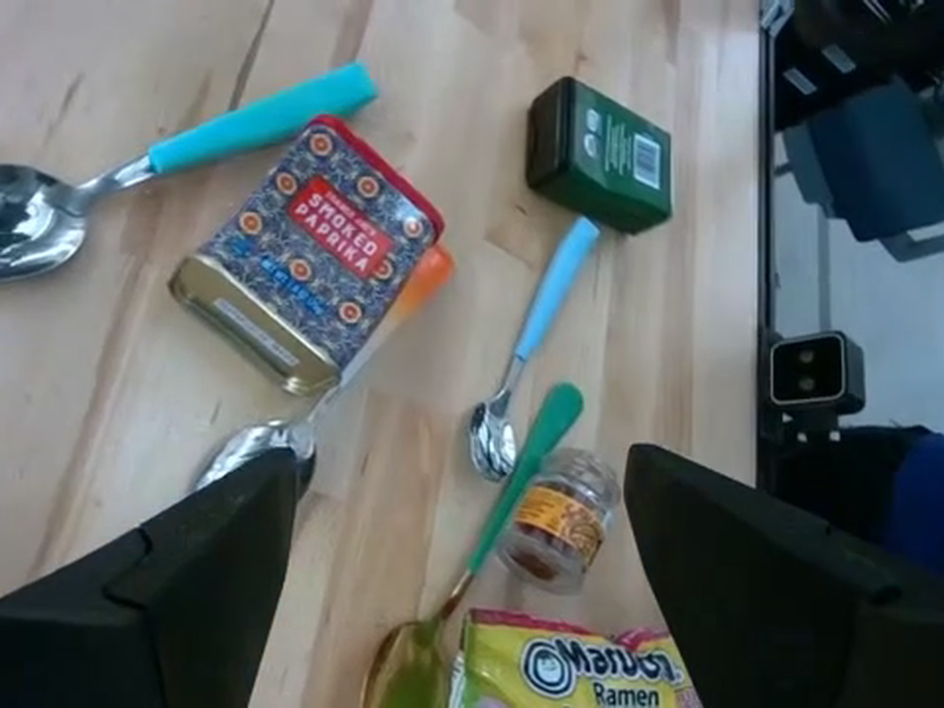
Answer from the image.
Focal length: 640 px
Which side of the small spice jar at (553, 522) is its far side from the gripper, right or left, as the camera sees it?

right

Which border of the frame, left or right, lies furthest from the paprika tin at (313, 248)?

right

